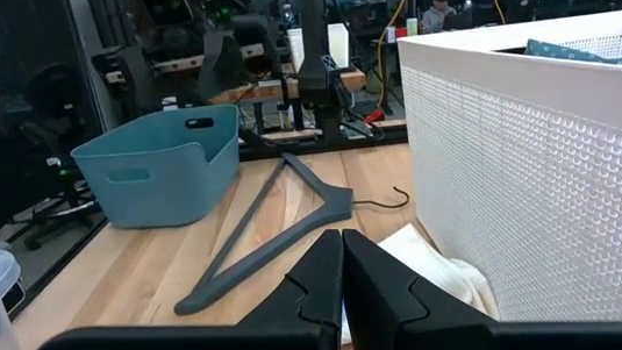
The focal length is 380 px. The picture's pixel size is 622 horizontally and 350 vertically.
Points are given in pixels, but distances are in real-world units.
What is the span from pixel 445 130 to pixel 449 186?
0.179ft

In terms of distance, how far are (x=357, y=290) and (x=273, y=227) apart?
435 mm

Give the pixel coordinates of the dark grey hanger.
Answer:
[273, 229]

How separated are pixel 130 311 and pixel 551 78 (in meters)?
0.407

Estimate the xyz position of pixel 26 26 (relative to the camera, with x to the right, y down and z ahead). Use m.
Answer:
(-2.140, -1.117, 2.853)

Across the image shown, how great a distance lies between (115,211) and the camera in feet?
1.761

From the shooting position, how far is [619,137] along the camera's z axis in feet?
0.464

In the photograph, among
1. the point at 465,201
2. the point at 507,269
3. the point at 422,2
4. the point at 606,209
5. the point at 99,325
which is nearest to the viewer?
the point at 606,209

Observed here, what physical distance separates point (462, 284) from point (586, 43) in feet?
1.153

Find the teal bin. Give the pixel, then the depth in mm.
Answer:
(157,163), 491 mm

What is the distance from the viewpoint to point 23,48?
282.5cm

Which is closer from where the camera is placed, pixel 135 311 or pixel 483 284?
pixel 483 284

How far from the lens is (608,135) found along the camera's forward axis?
146mm

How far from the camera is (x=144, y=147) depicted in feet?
2.258

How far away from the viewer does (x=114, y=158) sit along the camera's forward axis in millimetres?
492

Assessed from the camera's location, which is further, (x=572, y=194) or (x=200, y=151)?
(x=200, y=151)

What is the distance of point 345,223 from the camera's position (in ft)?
1.631

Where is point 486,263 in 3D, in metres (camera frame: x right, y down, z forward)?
(0.139, 0.070, 0.294)

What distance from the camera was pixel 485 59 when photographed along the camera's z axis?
227 millimetres
